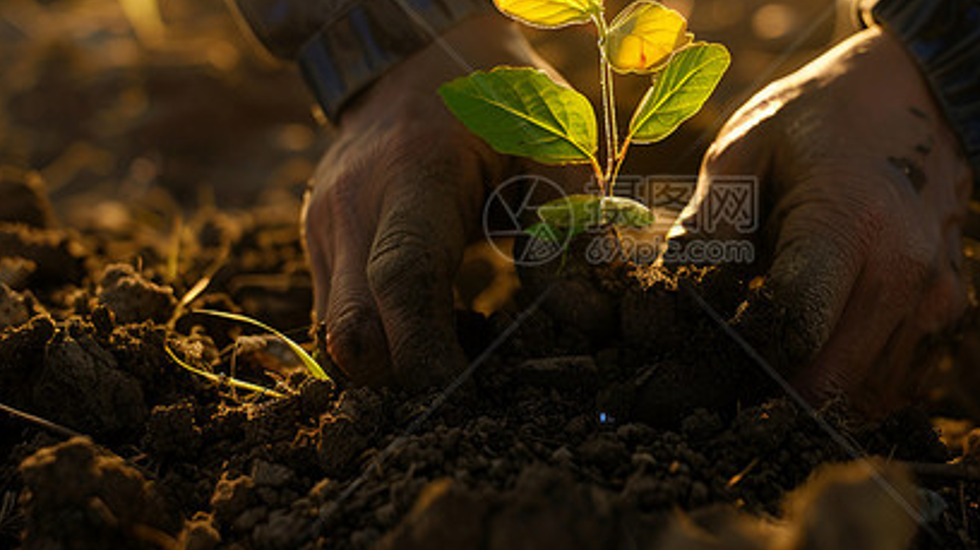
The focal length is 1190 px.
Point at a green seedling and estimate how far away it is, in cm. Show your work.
Pixel: (572, 114)
Edge pixels: (529, 231), (664, 6)
Span in pixels = √((664 − 529)² + (231 − 6)²) = 262 px
Actual span ≈ 9.5 cm
Distance from the camera = focal length × actual span / span in pixels = 1190 × 9.5 / 262 = 43.1 cm
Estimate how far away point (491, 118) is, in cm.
42.6
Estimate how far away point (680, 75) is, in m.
0.431
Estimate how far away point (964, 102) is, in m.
0.545
